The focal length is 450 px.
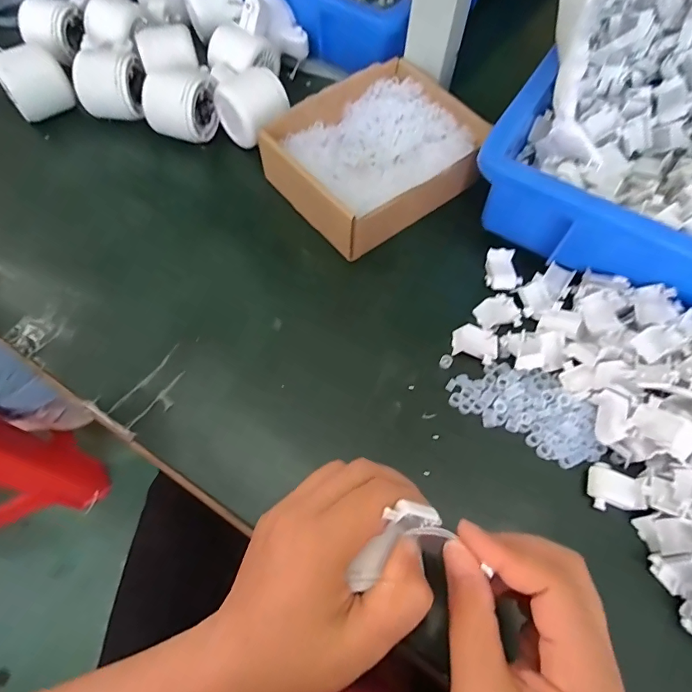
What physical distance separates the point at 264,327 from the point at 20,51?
1.190 feet

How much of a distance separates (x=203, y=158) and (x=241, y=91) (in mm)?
74

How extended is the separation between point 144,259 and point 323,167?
0.178 m

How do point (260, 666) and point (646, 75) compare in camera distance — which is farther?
point (646, 75)

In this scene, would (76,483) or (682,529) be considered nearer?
(682,529)

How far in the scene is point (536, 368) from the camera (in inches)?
13.44

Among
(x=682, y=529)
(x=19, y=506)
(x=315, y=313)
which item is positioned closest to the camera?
(x=682, y=529)

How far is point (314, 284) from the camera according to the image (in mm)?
376

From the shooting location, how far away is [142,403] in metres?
0.321

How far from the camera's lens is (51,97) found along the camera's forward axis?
0.449 metres

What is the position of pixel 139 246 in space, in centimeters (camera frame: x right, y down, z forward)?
(-18.3, -8.8, 40.2)

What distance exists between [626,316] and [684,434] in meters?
0.097

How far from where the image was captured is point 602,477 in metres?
0.301

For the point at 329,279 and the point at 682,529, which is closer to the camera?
the point at 682,529

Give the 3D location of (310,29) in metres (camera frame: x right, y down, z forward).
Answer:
(-0.037, -0.331, 0.474)

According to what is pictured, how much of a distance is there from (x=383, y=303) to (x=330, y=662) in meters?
0.259

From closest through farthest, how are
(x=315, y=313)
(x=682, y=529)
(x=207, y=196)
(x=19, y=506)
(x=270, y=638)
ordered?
(x=270, y=638) → (x=682, y=529) → (x=315, y=313) → (x=207, y=196) → (x=19, y=506)

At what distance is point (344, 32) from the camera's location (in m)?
0.467

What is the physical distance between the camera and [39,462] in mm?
907

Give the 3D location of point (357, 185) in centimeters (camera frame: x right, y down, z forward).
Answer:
(1.0, -14.3, 40.4)

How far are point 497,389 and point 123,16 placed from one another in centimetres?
52.4

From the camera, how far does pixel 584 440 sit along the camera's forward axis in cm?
31.5

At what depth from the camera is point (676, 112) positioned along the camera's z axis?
373 millimetres
